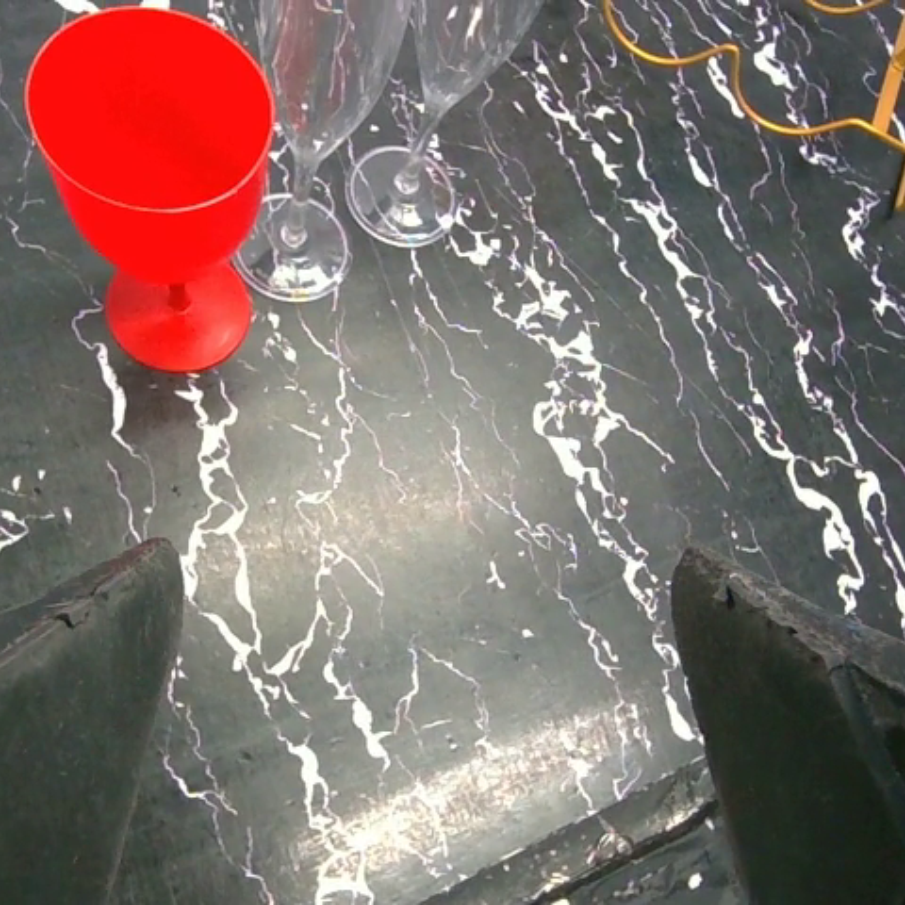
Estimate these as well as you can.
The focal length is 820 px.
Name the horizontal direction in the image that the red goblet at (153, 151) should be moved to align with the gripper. right
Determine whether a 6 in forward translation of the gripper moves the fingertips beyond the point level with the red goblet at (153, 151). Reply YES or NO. NO
